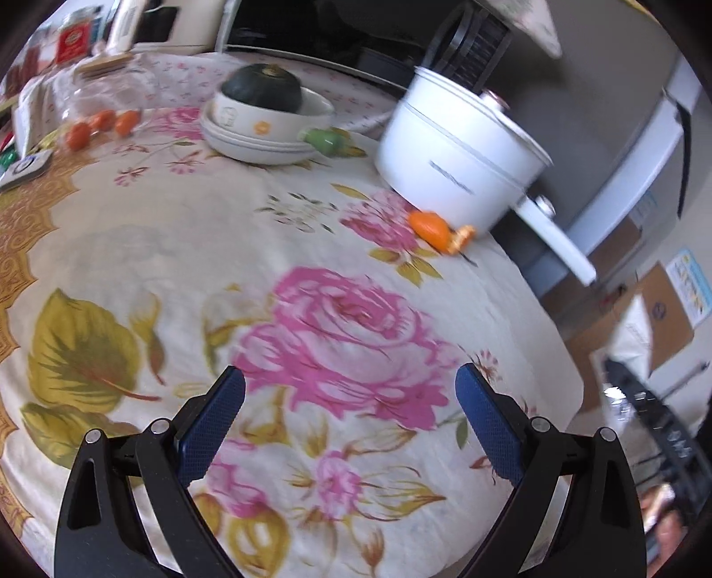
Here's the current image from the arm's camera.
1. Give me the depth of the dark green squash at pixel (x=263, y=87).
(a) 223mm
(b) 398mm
(a) 223mm
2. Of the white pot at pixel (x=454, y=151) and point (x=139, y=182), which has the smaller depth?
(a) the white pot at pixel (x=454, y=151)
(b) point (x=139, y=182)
(b) point (x=139, y=182)
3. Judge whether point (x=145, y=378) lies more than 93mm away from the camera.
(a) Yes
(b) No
(a) Yes
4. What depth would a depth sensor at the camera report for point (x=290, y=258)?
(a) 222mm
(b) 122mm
(a) 222mm
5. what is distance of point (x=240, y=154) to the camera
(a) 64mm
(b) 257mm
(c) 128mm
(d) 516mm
(b) 257mm
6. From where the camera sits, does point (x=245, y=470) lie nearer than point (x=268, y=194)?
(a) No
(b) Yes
(b) Yes
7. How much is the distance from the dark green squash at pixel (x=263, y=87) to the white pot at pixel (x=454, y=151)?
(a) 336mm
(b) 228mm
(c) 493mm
(b) 228mm
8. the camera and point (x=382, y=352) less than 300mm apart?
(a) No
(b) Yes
(b) Yes
